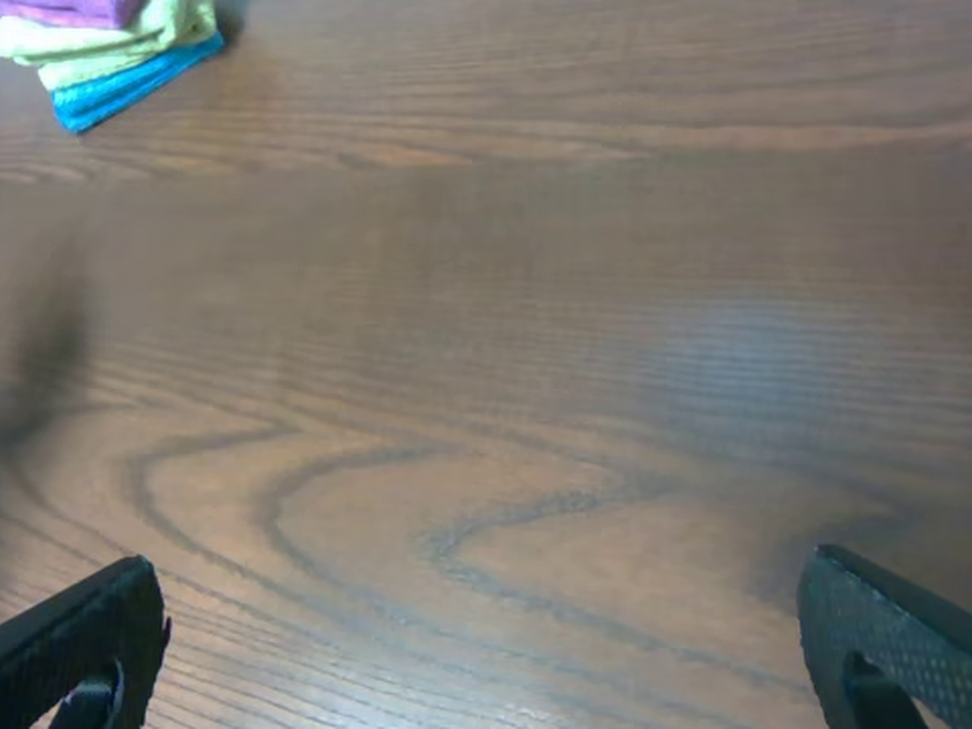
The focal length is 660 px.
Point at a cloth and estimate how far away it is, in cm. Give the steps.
Pixel: (77, 53)
Opposite edges: (4, 56), (214, 32)
Apparent size = √((214 − 4)² + (56 − 32)²) = 211 px
Physical size ≈ 15.9 cm
Distance = focal length × physical size ÷ apparent size = 660 × 15.9 ÷ 211 = 49.7 cm
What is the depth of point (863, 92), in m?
0.331
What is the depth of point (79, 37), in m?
0.499
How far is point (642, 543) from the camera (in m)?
0.266
